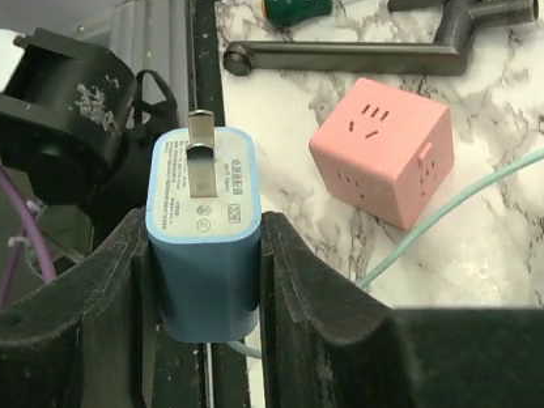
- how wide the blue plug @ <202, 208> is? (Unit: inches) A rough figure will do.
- Approx. 1in
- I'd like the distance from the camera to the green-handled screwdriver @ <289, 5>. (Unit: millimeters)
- Approx. 441mm
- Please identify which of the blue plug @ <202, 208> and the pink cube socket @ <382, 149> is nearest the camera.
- The blue plug
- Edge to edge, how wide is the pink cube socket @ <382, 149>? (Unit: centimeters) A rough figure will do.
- Approx. 8cm
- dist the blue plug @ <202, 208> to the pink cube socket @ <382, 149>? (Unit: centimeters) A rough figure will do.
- Approx. 18cm
